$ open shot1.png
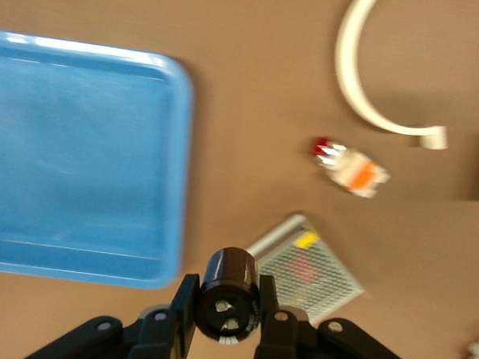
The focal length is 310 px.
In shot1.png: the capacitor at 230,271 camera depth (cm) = 14.8
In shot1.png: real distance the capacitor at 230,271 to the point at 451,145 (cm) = 31.6
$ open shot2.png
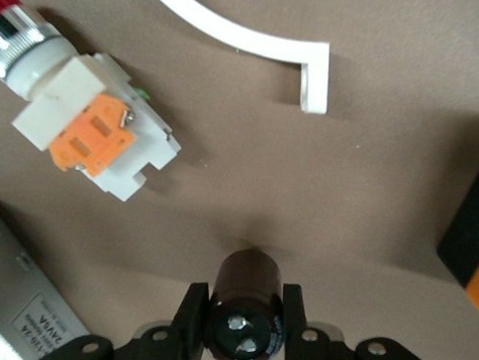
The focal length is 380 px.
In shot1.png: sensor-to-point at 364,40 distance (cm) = 30.5
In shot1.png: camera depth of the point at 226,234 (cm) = 37.8
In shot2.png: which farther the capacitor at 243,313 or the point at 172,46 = point at 172,46
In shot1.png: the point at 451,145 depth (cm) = 33.7
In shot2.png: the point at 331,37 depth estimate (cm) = 15.2
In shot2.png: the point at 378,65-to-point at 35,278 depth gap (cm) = 4.0
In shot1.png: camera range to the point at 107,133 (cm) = 34.0
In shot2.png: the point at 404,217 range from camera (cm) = 17.8
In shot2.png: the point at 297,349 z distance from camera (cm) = 11.0
